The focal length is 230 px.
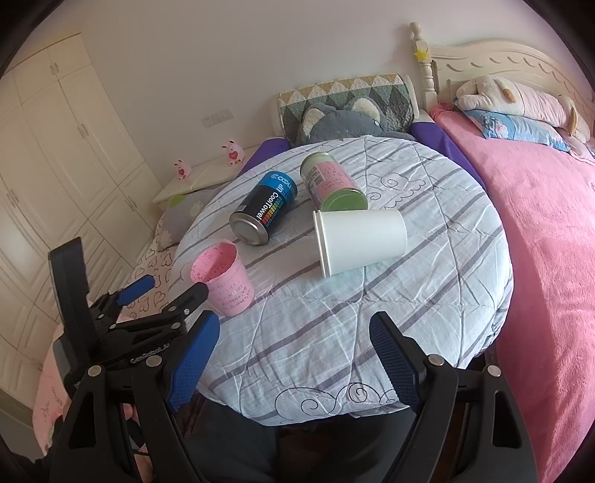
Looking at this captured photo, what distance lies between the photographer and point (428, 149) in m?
0.380

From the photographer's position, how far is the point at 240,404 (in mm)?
198

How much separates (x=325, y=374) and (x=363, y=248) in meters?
0.125

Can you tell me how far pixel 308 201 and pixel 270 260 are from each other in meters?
0.128

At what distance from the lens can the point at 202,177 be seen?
1.394 m

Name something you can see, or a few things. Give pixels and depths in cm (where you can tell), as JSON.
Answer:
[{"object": "grey plush", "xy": [338, 121], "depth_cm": 86.8}, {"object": "pink bed", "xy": [550, 242]}]

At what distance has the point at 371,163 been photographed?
0.398 m

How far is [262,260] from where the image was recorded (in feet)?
1.031

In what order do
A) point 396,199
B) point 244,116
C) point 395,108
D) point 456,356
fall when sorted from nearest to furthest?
point 456,356 → point 396,199 → point 395,108 → point 244,116

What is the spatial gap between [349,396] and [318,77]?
1.375m

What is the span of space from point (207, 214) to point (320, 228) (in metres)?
0.321

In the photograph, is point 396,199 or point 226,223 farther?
point 226,223

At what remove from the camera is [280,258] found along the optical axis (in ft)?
1.004

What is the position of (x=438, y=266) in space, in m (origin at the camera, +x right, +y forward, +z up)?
(0.159, 0.215, -0.013)

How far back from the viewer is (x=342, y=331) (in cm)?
20.9

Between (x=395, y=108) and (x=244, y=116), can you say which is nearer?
(x=395, y=108)

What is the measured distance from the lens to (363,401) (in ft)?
0.547

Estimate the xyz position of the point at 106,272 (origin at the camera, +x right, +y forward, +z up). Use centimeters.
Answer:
(-148.4, 138.1, -14.3)
